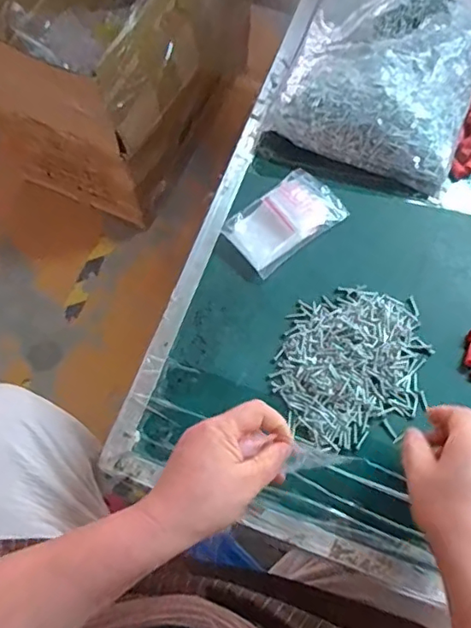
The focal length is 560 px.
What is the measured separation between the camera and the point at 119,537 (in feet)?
1.148

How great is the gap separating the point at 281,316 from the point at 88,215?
1.013m

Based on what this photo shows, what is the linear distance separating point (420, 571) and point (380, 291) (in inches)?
10.06

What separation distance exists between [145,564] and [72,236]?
1.201 meters

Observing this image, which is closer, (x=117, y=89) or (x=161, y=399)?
(x=161, y=399)

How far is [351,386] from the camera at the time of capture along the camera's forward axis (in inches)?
20.17

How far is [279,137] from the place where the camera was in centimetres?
61.8

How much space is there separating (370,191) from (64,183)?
1.001 metres

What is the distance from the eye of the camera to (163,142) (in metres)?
1.276

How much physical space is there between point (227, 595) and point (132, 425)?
17.3cm

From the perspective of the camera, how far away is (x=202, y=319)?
55.2 cm

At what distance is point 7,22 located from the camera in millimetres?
1237

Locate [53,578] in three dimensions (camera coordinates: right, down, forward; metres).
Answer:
(-0.113, 0.165, 0.338)

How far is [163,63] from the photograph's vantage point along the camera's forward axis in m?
1.149

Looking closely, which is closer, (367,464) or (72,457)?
(367,464)

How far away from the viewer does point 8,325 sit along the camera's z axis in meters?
1.430

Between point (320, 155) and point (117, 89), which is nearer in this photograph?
point (320, 155)

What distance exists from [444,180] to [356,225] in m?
0.104

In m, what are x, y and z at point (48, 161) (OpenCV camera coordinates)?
(-0.458, -0.370, 1.380)

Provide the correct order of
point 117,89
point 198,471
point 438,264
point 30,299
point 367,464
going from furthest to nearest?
point 30,299, point 117,89, point 438,264, point 367,464, point 198,471

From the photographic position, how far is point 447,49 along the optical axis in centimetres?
60.0

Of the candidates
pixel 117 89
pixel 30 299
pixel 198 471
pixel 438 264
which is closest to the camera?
pixel 198 471

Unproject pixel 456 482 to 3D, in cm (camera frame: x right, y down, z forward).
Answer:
(15.4, 11.8, 38.8)
